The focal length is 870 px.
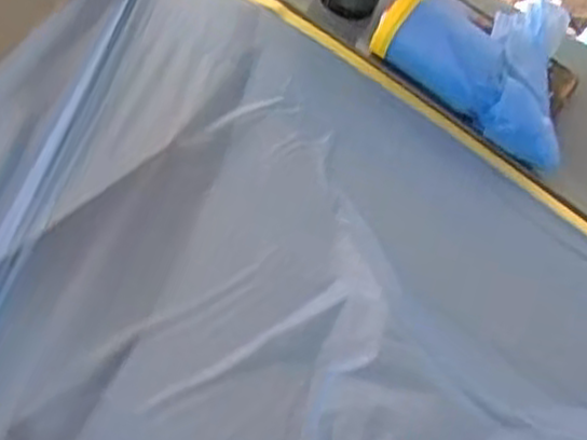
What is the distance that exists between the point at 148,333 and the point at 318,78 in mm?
268

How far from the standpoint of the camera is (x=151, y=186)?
561 mm

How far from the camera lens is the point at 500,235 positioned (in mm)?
650

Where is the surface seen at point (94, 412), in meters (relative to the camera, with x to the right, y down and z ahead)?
(-0.112, 0.109, 0.496)

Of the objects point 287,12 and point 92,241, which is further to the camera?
point 287,12

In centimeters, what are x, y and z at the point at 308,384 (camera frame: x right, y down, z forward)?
(0.9, 9.9, 52.1)

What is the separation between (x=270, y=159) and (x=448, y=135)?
0.155 m

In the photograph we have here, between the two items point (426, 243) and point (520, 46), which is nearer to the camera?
point (426, 243)

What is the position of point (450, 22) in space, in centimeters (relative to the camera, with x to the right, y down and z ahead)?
(12.9, -16.2, 70.5)

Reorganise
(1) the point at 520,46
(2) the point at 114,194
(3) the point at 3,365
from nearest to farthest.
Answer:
(3) the point at 3,365
(2) the point at 114,194
(1) the point at 520,46

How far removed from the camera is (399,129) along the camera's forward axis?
2.213ft

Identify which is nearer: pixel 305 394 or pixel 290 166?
pixel 305 394

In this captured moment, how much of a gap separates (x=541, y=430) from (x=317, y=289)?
167 mm

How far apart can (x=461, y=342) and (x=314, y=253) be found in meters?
0.114

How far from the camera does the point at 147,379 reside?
513mm

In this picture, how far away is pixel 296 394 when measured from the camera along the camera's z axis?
0.518 m

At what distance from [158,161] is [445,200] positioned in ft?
0.718

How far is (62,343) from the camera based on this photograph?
508 millimetres

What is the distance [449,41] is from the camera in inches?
27.24

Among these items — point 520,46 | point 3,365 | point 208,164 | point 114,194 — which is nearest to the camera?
point 3,365

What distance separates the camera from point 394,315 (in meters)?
0.554

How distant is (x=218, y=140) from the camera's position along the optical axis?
62.9 centimetres

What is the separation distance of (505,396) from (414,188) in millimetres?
172
